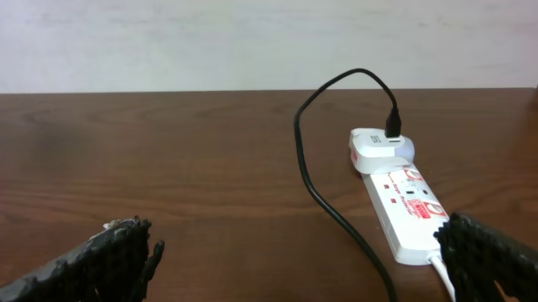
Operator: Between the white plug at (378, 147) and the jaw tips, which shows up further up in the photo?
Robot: The white plug at (378, 147)
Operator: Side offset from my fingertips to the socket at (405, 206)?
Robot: Right by 0.117 m
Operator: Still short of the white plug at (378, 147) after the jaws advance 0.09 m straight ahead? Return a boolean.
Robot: True
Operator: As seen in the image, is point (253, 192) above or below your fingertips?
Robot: Above
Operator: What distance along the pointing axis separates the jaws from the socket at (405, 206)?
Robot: About 0.171 m
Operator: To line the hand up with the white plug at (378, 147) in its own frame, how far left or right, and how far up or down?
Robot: Right by 0.100 m, down by 0.079 m
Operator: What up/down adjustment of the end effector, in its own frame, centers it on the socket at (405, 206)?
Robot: Down by 0.116 m
